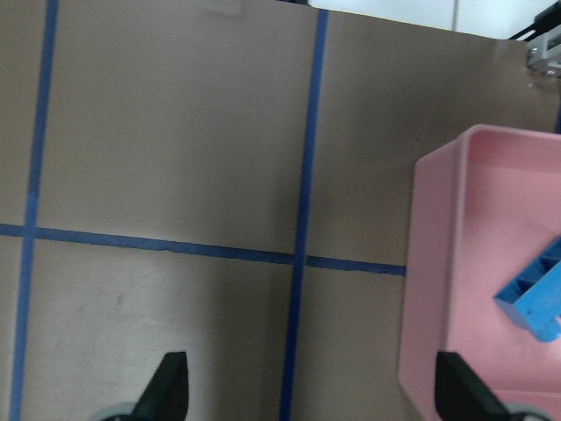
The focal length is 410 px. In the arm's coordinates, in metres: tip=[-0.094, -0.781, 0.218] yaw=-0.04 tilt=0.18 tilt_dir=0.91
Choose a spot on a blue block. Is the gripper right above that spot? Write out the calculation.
Blue block: at (530, 298)
Going straight down, the gripper lands at: (273, 282)
Offset right in the picture ~ 0.227 m
Offset up in the picture ~ -0.017 m
Picture right, in the arm's axes = (cos(yaw), sin(yaw)) = (cos(-0.04), sin(-0.04)) = (0.999, -0.040)
Picture up, in the arm's axes = (-sin(yaw), cos(yaw)) = (0.040, 0.999)
Move = offset right * picture right + offset up * picture up = 0.227 * (0.999, -0.040) + (-0.017) * (0.040, 0.999) = (0.226, -0.026) m
New position = tip + move = (-0.094, -0.781) + (0.226, -0.026) = (0.132, -0.807) m
Length of the move = sqrt(0.226**2 + (-0.026)**2) = 0.227 m
Lined up (within 0.02 m)? 0.227 >= 0.02, so no
